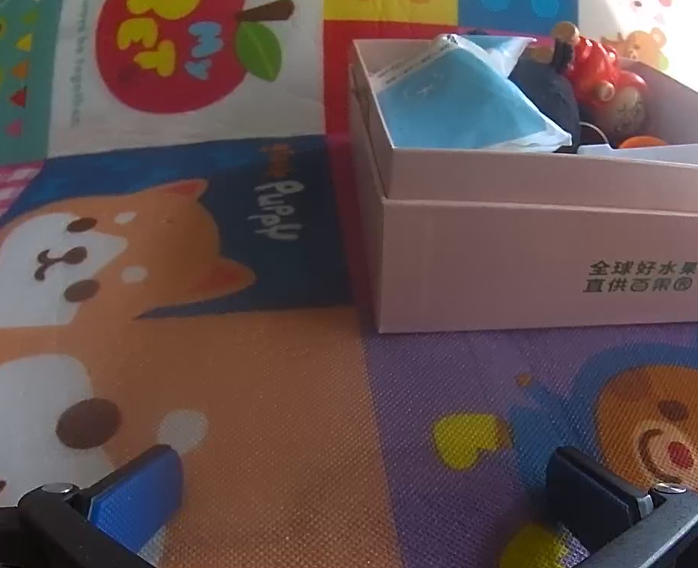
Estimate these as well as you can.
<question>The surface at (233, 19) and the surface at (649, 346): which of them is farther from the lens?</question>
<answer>the surface at (233, 19)</answer>
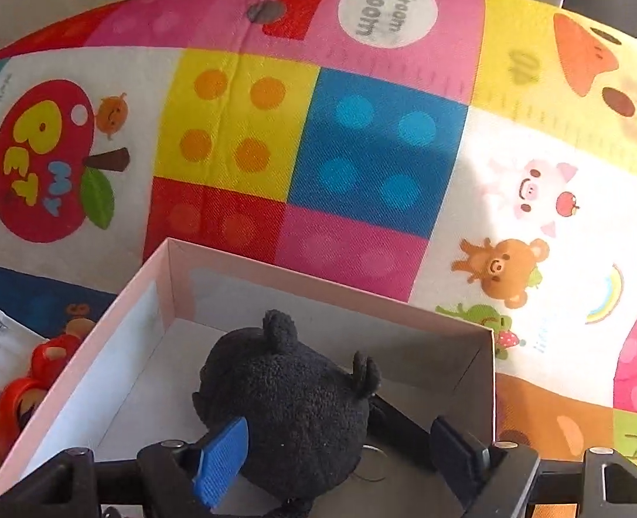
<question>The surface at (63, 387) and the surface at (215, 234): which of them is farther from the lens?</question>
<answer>the surface at (215, 234)</answer>
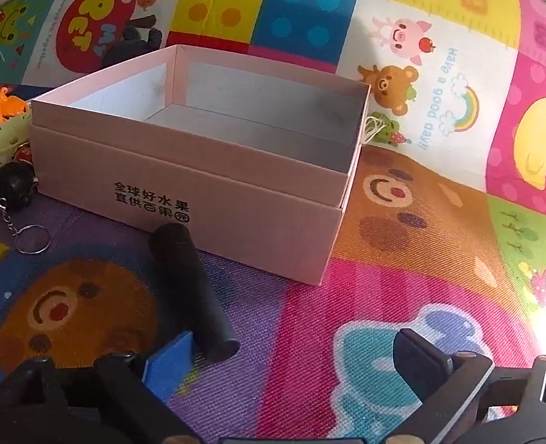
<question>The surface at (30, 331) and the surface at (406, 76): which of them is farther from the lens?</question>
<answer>the surface at (406, 76)</answer>
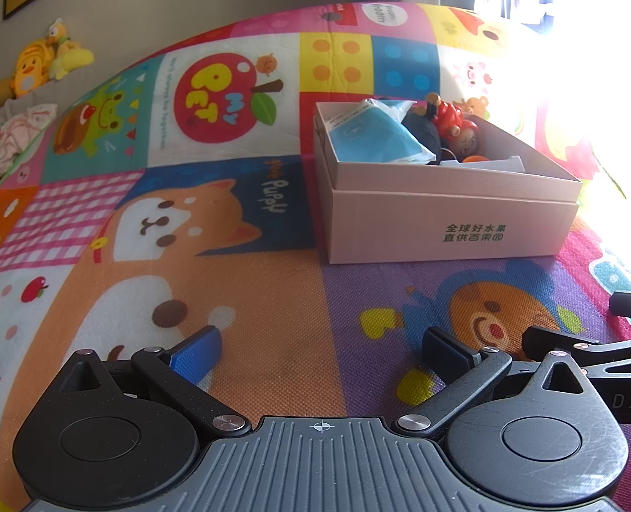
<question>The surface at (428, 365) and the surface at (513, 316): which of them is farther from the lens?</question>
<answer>the surface at (513, 316)</answer>
